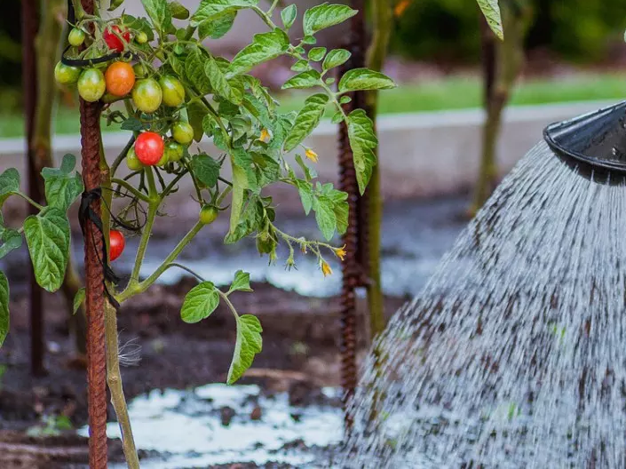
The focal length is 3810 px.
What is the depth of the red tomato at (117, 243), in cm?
352.5
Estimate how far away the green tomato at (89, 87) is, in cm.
341.0
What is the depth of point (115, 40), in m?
3.444
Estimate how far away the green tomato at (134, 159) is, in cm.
346.1
